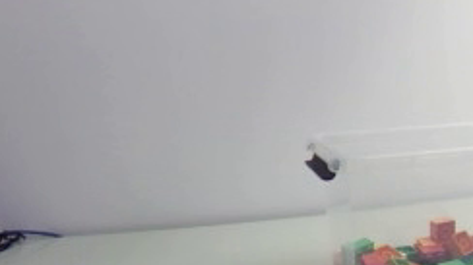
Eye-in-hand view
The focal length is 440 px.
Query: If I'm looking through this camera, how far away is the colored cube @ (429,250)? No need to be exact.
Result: Around 39 centimetres.
